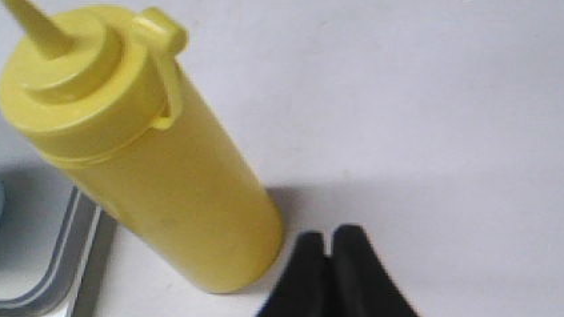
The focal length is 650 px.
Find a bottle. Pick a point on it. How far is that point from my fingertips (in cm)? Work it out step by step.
Where the fingertips would meet: pixel (347, 280), depth ≈ 11.7 cm
Bottle: pixel (92, 88), depth ≈ 22.1 cm
Ahead = object depth - fingertip depth = 22.1 - 11.7 = 10.4 cm
Right of the fingertips ≈ -8.3 cm
Down from the fingertips ≈ -3.6 cm
Straight-line distance = sqrt(ahead^2 + right^2 + down^2) = sqrt(10.4^2 + (-8.3)^2 + (-3.6)^2) = 13.8 cm
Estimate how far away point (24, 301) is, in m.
0.331
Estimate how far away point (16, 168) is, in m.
0.380
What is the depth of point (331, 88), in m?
0.412
